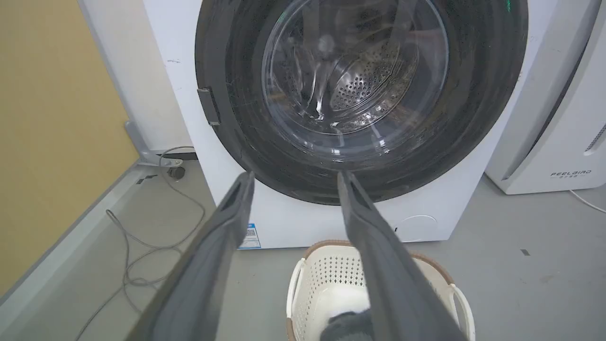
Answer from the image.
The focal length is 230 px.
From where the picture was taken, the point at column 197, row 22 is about 33.2 cm away.
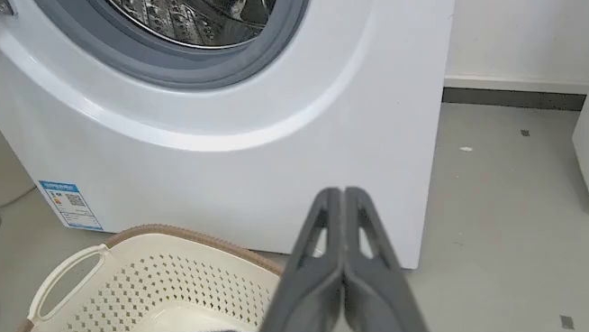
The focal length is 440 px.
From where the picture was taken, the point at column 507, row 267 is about 67.4 cm away.
